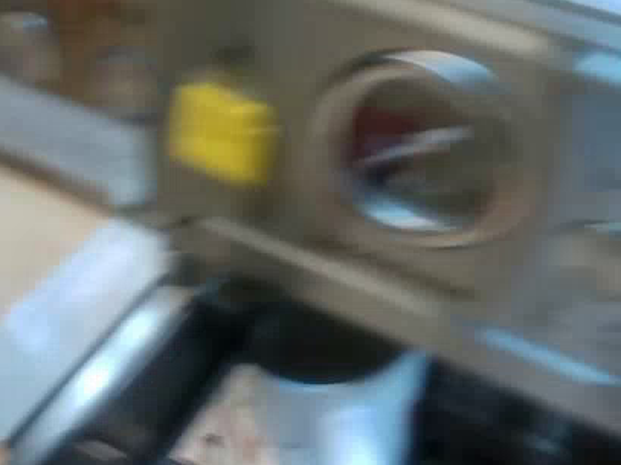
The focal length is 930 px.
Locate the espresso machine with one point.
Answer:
(295, 12)

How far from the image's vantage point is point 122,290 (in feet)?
1.552

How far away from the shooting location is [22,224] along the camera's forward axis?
56.9 cm

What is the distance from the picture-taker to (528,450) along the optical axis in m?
0.406

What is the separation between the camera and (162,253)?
19.41 inches

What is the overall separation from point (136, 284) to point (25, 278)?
0.323 ft

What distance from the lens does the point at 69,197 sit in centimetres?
58.7

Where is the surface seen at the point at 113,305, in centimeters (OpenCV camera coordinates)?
(-9.9, 3.7, 46.5)

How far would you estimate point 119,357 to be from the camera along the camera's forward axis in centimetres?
43.9

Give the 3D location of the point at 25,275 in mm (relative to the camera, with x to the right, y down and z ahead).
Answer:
(-166, 25, 540)

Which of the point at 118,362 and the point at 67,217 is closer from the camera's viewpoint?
the point at 118,362

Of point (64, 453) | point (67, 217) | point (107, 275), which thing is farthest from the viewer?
point (67, 217)

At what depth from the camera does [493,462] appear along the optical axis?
0.401 m

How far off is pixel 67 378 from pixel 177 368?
52 mm

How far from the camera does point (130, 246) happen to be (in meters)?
0.497

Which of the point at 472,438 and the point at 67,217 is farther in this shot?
the point at 67,217

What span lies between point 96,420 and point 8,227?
0.199 metres

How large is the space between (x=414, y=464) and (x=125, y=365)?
0.141 meters
